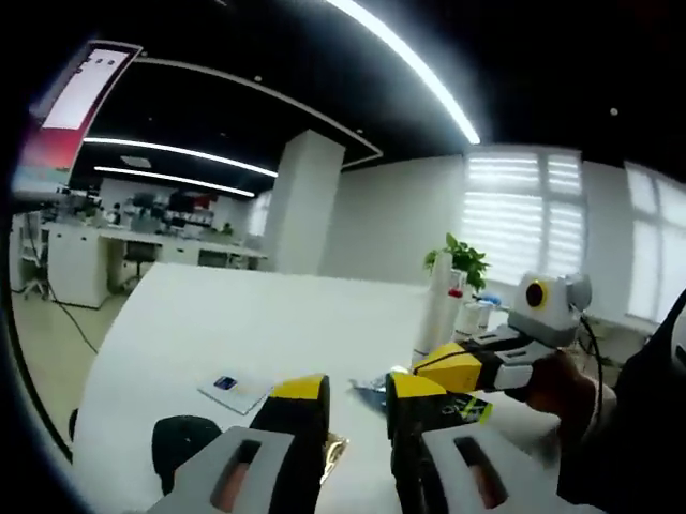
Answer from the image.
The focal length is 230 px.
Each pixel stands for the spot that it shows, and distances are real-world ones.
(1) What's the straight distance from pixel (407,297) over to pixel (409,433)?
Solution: 105.9 cm
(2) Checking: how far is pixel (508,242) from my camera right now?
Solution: 208.0 cm
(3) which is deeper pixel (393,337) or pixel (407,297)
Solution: pixel (407,297)
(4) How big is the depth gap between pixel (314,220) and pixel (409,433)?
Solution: 286.5 cm
